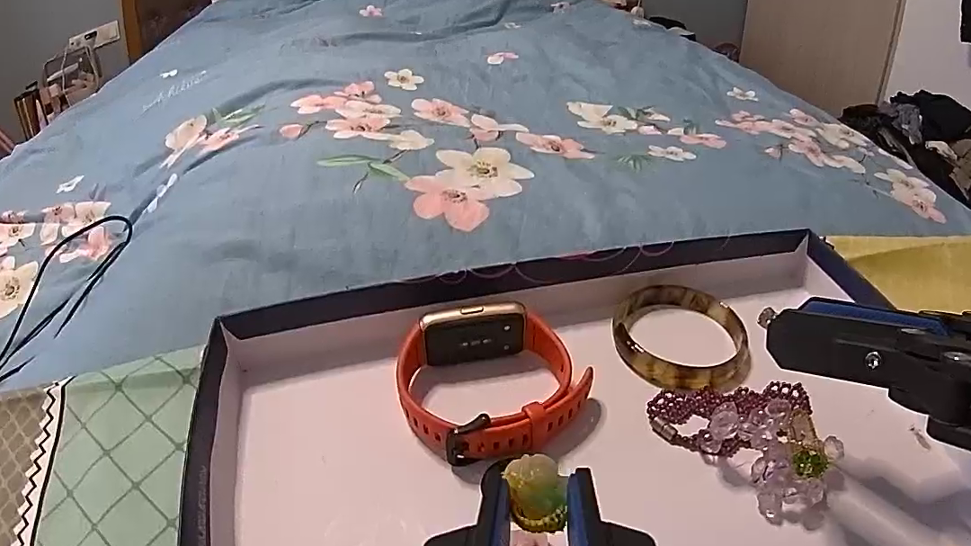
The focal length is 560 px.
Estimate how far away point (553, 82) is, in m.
0.872
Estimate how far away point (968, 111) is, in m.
1.180
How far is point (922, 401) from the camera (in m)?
0.108
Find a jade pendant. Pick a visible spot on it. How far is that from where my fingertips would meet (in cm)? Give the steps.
Where the fingertips would meet: at (534, 491), depth ≈ 13.1 cm
Jade pendant: at (536, 487), depth ≈ 12.7 cm
Ahead = object depth - fingertip depth = 12.7 - 13.1 = -0.4 cm
Right of the fingertips ≈ 0.1 cm
Down from the fingertips ≈ -0.2 cm
Straight-line distance = sqrt(ahead^2 + right^2 + down^2) = sqrt((-0.4)^2 + 0.1^2 + (-0.2)^2) = 0.5 cm
